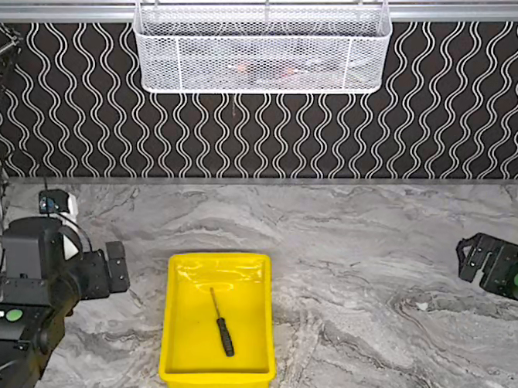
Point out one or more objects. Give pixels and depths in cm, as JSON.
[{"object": "black handled screwdriver", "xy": [228, 348], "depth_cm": 96.4}, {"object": "yellow plastic bin", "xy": [193, 359], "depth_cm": 95.9}]
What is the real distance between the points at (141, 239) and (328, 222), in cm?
37.8
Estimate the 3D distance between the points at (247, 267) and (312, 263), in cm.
12.8
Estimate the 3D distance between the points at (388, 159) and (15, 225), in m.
0.832
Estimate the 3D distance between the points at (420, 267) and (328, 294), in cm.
18.8
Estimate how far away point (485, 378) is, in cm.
95.3
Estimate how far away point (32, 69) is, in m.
1.062
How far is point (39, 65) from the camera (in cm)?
105.7
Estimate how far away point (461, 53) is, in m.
1.042
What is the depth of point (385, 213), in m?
1.176
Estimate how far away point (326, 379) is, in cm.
95.2
